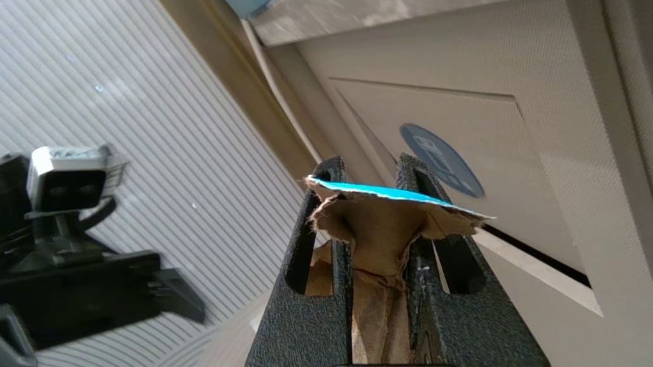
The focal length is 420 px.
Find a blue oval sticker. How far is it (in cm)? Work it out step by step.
Location: (430, 148)
Edge pixels: (405, 123), (479, 197)
Size in pixels = sqrt((479 - 405)**2 + (197 - 123)**2) = 105 px
Real size ~ 9.2 cm
Depth = focal length * real size / size in pixels = 420 * 9.2 / 105 = 36.8 cm
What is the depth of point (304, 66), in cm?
51.2
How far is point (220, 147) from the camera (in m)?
0.61
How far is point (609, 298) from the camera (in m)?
0.27
